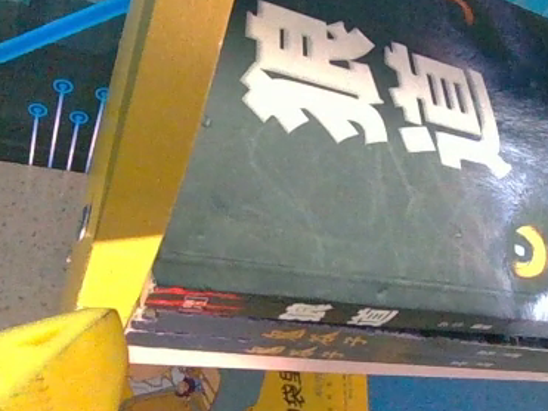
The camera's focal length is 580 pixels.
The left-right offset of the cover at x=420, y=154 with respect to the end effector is 20 mm right.
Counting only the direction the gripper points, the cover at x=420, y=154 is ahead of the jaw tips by 83 mm.
